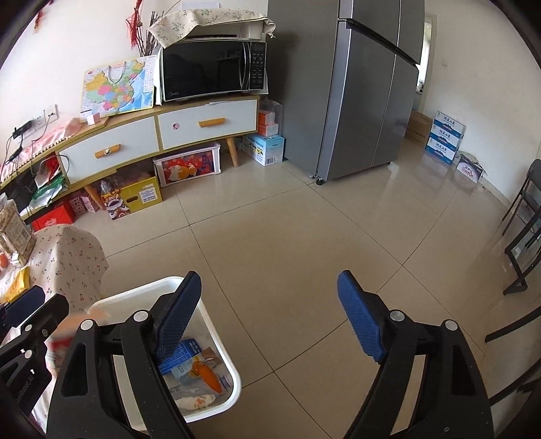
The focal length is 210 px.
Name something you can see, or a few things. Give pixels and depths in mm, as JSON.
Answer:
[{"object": "grey fridge", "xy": [358, 88], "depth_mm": 700}]

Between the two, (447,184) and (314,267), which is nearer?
(314,267)

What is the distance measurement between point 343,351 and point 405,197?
94.5cm

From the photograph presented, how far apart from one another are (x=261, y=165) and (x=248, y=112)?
31.8 cm

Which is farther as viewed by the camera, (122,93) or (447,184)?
(447,184)

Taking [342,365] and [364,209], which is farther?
[364,209]

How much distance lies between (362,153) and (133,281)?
1180mm

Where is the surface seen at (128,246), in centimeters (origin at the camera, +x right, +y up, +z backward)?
(-53.6, -9.7, -65.0)

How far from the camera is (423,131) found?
1.850m

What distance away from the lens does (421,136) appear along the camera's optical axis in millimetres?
1899

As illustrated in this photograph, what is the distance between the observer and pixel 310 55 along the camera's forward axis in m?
0.697

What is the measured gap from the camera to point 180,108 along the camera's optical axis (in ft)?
2.362

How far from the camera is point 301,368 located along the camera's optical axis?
415 mm

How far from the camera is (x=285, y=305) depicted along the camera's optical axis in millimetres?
552

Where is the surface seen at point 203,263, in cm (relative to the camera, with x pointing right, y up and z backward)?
(-21.8, -13.9, -63.8)

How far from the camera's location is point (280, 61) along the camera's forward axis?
85.2 centimetres

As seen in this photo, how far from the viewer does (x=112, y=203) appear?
705mm

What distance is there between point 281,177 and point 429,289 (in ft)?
2.834
